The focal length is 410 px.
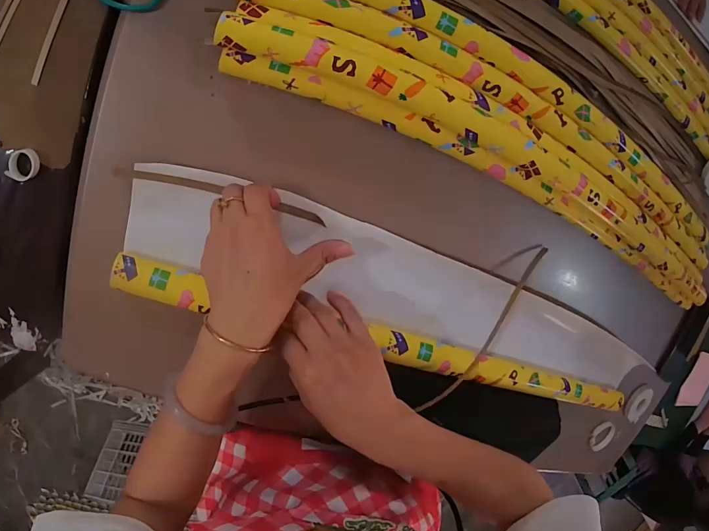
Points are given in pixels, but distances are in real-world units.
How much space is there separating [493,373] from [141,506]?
37.5 cm

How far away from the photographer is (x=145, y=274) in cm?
31.6

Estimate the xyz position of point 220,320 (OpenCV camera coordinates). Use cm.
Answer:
(-9.4, 3.9, 27.1)

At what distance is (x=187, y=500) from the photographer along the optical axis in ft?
0.915

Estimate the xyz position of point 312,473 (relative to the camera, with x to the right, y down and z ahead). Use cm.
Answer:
(-3.4, 21.7, 38.3)

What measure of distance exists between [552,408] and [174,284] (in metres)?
0.464

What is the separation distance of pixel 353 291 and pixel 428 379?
0.411 ft

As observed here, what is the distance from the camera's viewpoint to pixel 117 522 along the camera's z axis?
0.219 metres

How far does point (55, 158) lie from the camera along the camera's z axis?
0.286m

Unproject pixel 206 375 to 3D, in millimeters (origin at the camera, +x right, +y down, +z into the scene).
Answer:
(-103, 79, 267)

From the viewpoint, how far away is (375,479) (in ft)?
1.266

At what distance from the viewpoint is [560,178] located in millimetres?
332

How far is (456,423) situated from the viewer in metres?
0.453

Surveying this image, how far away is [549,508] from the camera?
0.901 feet

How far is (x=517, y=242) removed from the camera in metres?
0.397

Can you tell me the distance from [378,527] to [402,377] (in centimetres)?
15.0
